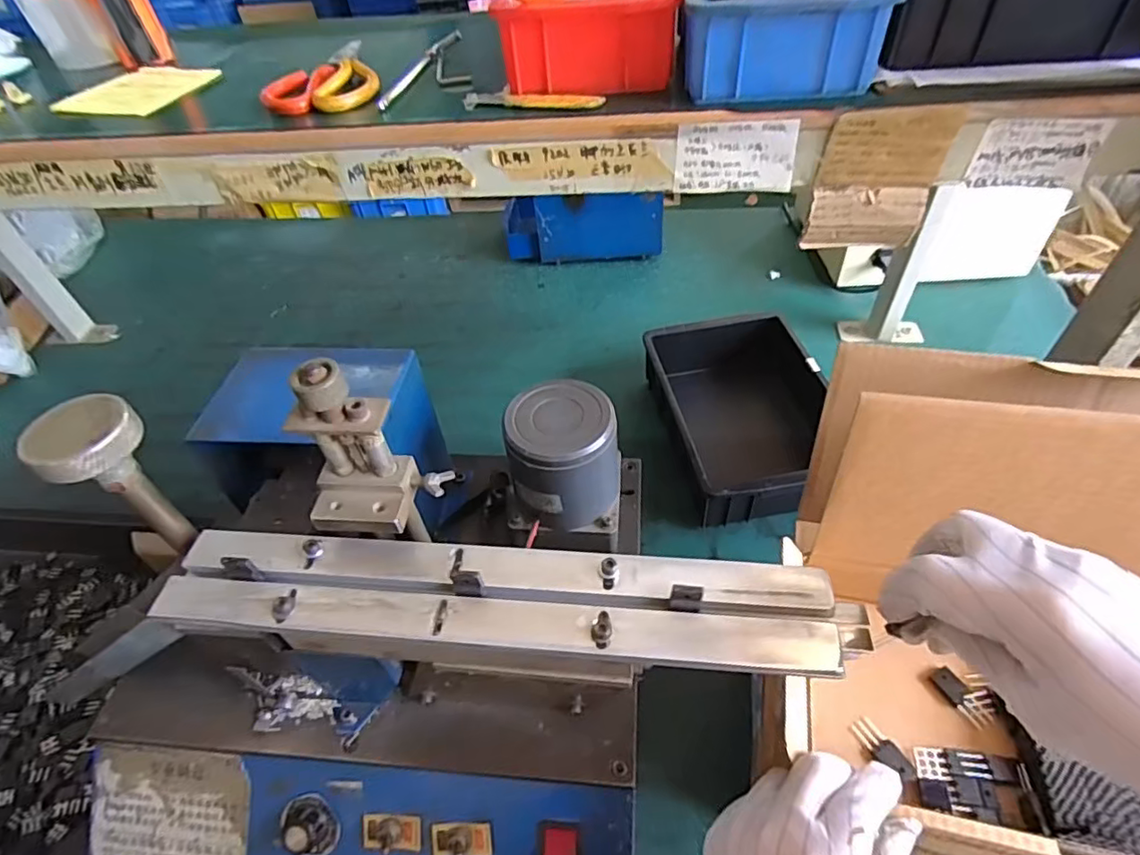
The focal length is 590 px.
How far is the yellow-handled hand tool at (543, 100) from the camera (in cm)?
43.2
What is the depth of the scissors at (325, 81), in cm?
50.5
